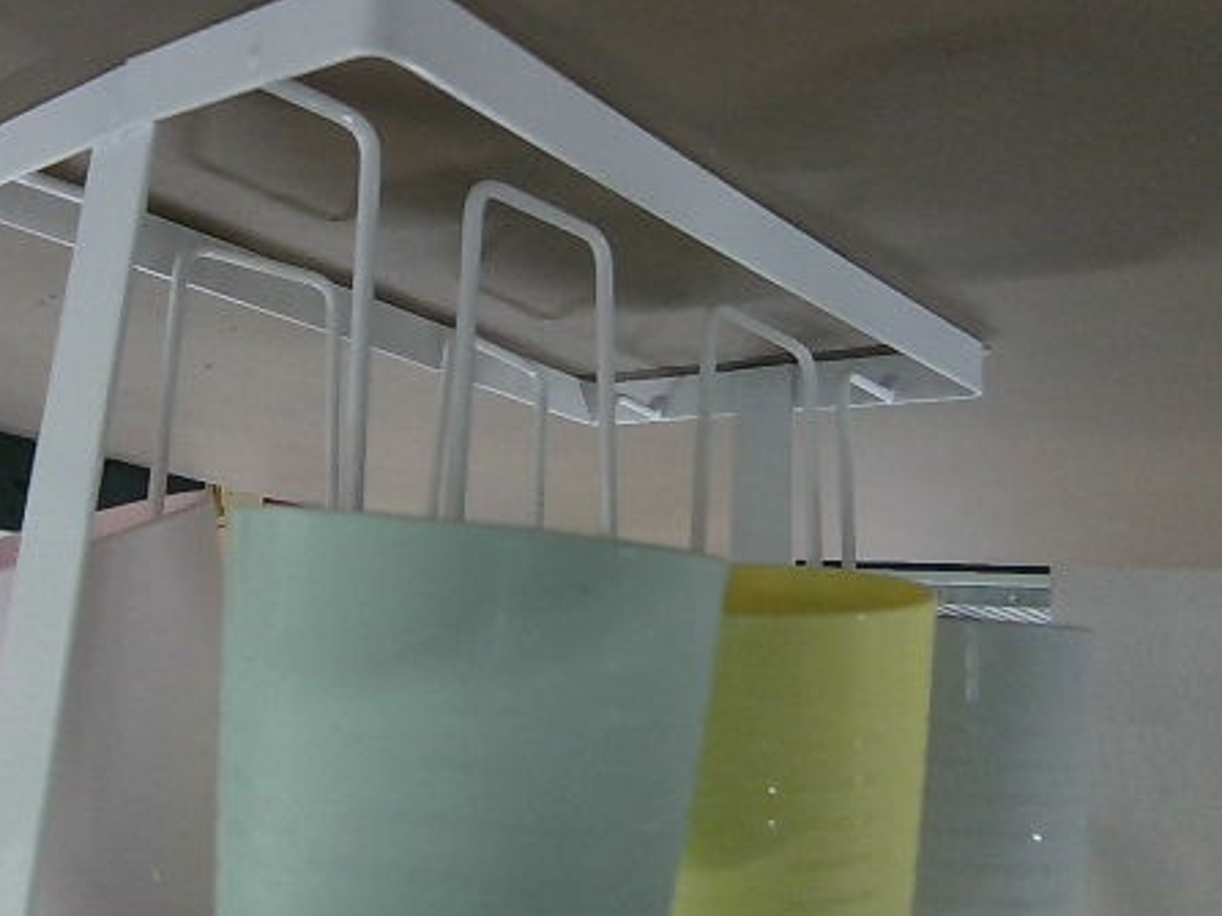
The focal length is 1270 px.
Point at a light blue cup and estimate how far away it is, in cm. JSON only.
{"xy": [466, 704], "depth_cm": 15.3}
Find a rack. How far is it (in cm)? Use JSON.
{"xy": [386, 15], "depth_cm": 18.3}
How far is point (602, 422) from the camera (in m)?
0.26
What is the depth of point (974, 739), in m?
0.25
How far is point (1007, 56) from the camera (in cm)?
19.5
